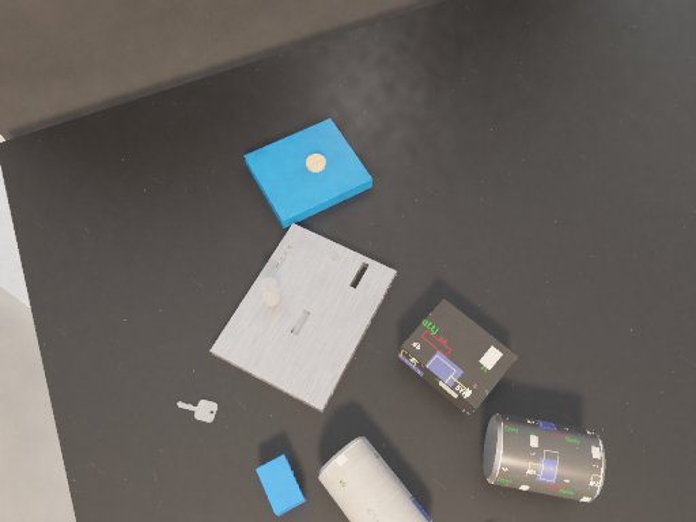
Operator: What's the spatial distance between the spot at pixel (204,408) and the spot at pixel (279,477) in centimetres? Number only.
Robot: 13
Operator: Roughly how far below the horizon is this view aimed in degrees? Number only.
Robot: 64
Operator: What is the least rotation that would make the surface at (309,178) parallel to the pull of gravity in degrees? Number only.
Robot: 88
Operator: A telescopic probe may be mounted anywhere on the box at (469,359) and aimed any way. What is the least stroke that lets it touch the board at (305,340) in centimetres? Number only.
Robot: 5
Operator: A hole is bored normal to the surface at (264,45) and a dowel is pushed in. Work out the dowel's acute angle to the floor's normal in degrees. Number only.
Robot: 90
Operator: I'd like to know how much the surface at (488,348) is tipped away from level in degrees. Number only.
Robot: 0
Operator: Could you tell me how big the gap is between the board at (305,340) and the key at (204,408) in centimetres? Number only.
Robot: 5
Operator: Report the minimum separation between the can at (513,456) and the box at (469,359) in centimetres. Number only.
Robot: 2
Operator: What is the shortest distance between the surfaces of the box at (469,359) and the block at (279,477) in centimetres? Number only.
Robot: 18
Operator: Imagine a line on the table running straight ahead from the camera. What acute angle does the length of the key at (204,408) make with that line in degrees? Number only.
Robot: 76
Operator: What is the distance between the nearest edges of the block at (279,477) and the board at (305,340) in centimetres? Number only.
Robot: 6
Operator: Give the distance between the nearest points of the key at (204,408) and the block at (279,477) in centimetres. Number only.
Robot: 8
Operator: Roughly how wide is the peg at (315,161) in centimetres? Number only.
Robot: 3
